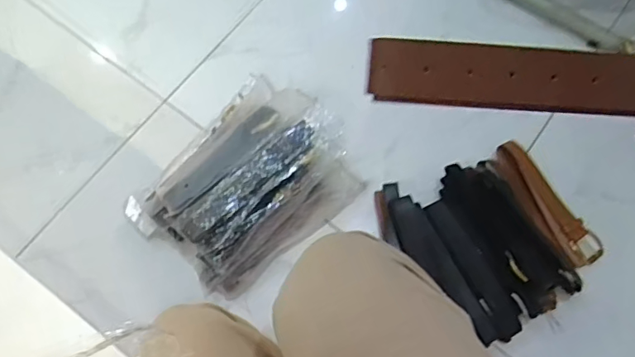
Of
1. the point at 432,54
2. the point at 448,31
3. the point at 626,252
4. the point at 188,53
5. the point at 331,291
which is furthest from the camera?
the point at 448,31

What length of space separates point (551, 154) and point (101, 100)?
2.844ft

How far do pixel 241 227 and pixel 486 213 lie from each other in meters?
0.412

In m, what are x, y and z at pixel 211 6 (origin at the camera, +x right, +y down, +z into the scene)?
(-0.216, -0.349, 1.043)

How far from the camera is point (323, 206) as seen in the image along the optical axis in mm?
886

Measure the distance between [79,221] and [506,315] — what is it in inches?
28.70

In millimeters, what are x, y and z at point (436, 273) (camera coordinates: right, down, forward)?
(194, 154, 833)

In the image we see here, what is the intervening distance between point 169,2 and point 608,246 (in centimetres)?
94.1

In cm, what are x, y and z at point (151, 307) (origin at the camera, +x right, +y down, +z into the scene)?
(-27.7, 21.6, 85.4)

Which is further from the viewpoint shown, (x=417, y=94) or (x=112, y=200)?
(x=112, y=200)

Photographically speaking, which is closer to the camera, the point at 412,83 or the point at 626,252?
the point at 412,83

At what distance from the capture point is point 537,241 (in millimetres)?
869

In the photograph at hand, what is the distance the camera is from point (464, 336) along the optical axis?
1.202 ft

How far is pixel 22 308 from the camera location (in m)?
0.557

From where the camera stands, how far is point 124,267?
2.822 feet

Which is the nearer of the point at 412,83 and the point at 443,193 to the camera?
the point at 412,83

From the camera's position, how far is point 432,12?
1.135 meters

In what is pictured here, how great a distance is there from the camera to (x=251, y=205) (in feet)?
2.735

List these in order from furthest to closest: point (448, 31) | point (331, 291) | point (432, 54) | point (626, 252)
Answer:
point (448, 31) → point (626, 252) → point (331, 291) → point (432, 54)

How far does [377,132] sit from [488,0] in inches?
16.05

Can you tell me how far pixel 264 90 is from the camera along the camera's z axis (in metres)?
0.915

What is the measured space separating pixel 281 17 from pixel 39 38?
49.2 cm

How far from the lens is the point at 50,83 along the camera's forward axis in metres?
1.006
